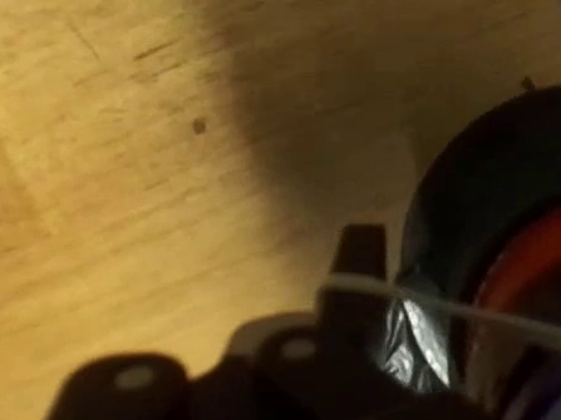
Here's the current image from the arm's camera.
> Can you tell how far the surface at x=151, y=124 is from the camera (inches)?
10.5 inches
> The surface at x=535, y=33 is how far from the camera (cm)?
23.9 centimeters
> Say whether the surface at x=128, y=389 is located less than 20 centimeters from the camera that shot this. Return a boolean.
true
